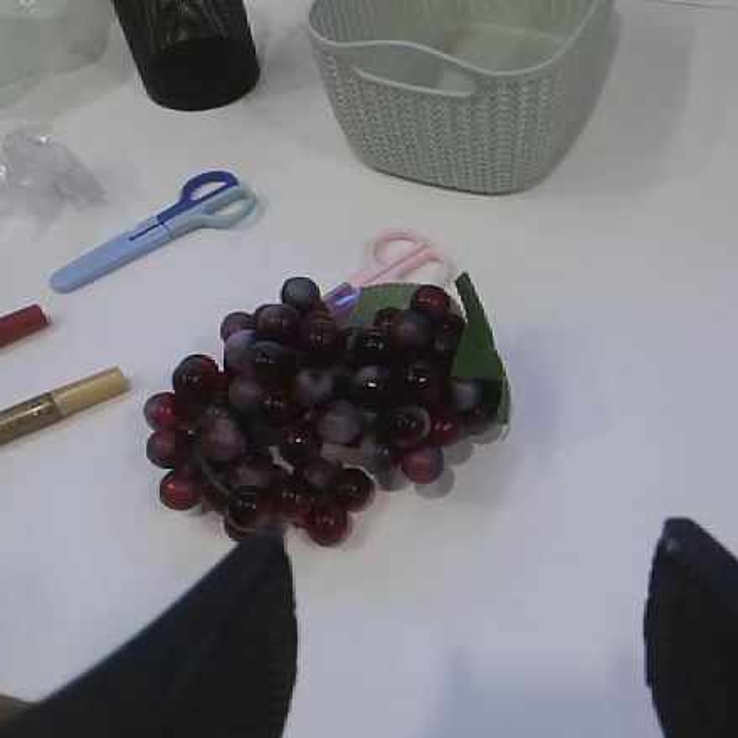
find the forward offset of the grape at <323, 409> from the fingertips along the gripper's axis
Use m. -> Approximately 0.207 metres
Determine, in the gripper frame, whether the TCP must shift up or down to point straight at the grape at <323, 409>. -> Down
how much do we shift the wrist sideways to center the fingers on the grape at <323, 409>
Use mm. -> 55 millimetres to the left
